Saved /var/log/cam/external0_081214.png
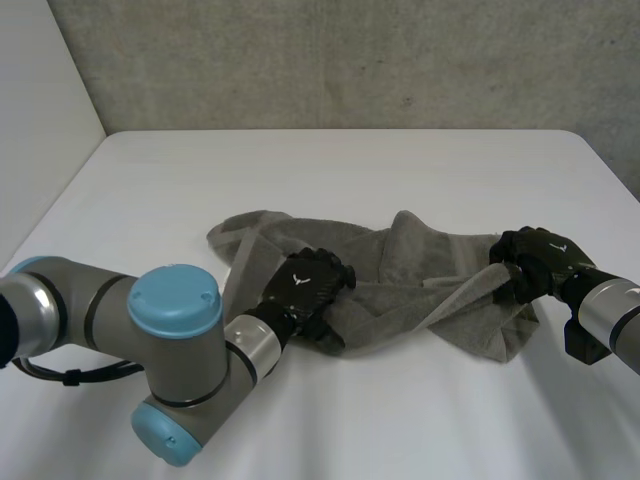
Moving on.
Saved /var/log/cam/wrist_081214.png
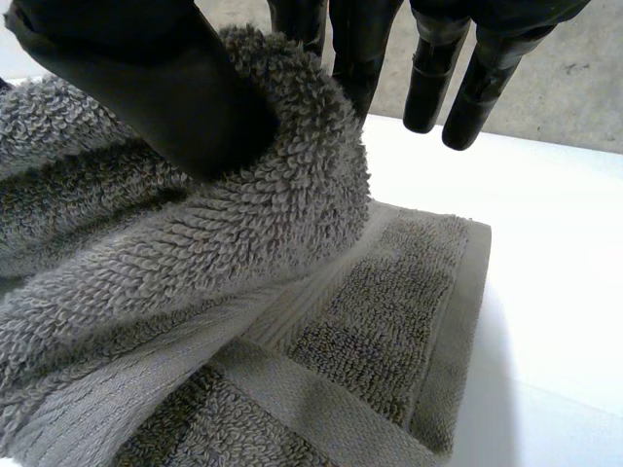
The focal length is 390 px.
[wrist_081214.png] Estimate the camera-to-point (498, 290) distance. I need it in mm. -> 316
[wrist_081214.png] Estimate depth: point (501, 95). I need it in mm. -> 583
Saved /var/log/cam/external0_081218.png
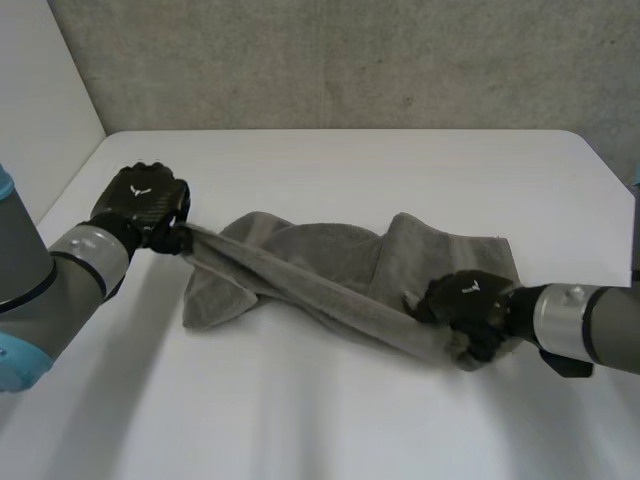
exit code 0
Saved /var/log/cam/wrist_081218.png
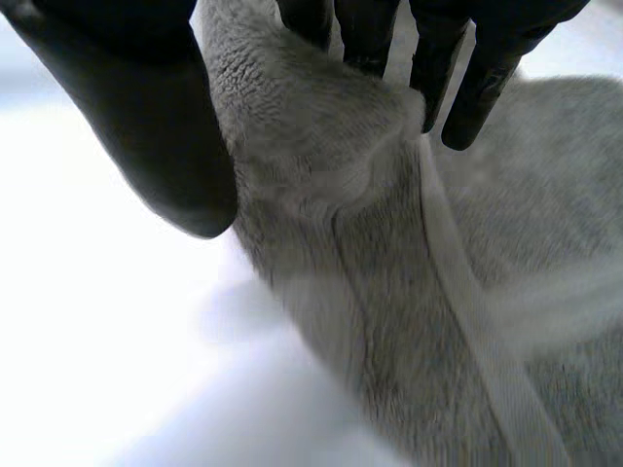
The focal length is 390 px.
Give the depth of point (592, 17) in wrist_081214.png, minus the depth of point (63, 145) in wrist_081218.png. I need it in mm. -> 259
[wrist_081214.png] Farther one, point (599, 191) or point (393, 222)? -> point (599, 191)
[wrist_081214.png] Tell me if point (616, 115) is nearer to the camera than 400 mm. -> no
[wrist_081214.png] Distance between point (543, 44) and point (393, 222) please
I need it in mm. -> 479
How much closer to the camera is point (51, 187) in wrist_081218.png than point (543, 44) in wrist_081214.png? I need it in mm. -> 305
